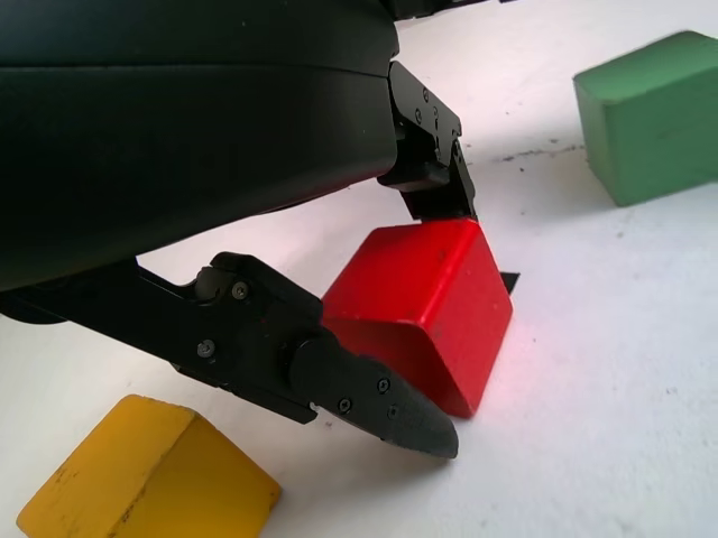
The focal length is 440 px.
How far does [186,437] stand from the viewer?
0.376 feet

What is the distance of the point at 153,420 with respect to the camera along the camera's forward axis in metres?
0.122
